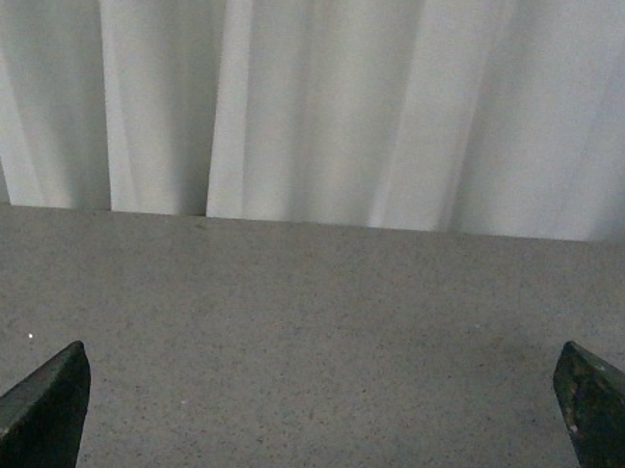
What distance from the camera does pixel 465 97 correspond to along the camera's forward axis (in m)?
0.611

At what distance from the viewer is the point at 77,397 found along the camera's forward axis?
9.0 cm

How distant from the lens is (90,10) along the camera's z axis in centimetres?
57.9

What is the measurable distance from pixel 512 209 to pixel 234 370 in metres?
0.404

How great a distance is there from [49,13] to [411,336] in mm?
500

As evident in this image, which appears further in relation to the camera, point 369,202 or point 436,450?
point 369,202

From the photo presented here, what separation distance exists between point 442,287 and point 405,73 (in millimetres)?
230

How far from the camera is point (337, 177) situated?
687 millimetres

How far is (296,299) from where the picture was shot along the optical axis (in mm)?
564

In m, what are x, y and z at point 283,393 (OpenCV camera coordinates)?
(-0.024, 0.129, 0.452)

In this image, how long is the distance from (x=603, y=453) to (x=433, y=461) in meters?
0.345

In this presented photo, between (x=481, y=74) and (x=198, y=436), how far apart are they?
0.455 meters

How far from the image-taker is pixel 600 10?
560 mm

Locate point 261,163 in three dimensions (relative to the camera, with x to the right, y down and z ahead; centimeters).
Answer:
(-6.1, -8.3, 65.7)

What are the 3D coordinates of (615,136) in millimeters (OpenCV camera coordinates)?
(329, -106, 638)

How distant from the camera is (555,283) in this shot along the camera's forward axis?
62.5 centimetres

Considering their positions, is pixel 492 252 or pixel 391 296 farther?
pixel 492 252

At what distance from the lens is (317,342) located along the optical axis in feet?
1.669

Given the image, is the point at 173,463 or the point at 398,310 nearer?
the point at 173,463

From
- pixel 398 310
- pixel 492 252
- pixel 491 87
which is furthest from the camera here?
pixel 492 252

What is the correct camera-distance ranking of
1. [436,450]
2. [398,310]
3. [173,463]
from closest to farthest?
[173,463] → [436,450] → [398,310]

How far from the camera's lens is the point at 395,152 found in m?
0.645

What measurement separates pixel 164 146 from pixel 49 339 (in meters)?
0.262
